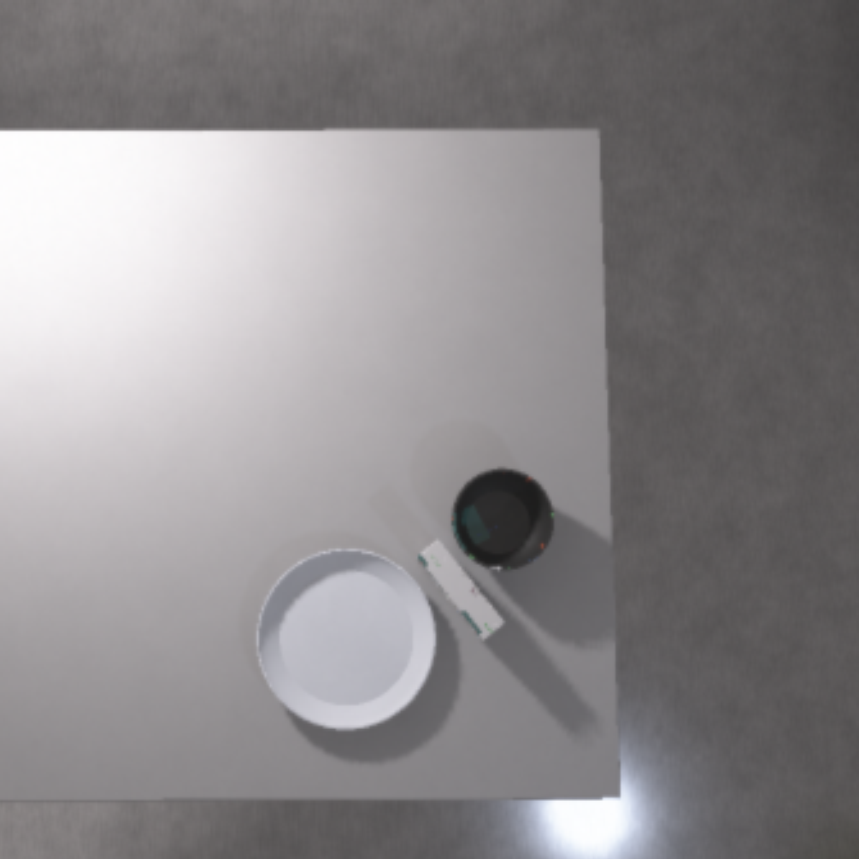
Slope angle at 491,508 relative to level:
1 deg
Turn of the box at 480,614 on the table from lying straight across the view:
51 deg
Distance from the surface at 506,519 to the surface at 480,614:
11.1 cm
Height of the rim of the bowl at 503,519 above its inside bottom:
4.1 cm
